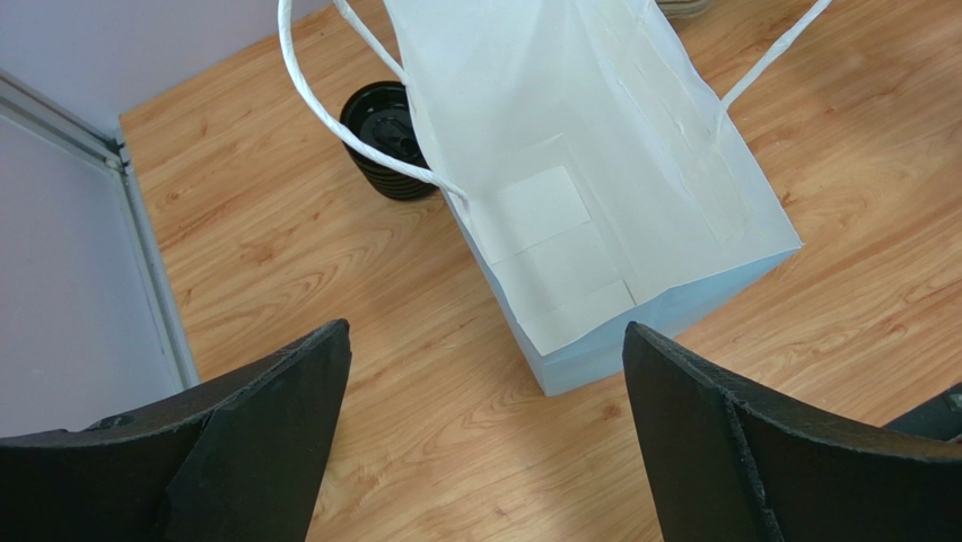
Along the gripper's pointing direction, the bag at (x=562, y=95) lies ahead of the fingertips by 280 millimetres.
The off-center distance of the bag from the gripper centerline is 58 millimetres right.
